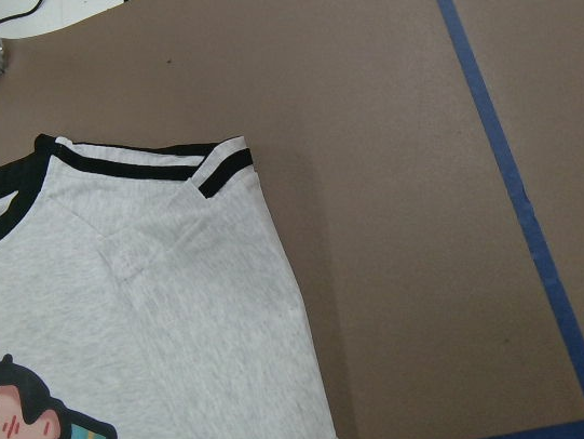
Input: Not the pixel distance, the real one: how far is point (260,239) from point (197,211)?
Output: 0.049 m.
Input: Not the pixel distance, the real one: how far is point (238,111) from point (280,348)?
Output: 0.181 m.
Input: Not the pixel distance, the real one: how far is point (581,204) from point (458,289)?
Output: 0.087 m.
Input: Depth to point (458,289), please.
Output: 0.303 m.
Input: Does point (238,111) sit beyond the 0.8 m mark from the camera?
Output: Nope.
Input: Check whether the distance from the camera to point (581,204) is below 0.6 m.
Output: Yep.
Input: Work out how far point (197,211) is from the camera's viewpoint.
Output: 0.333 m.
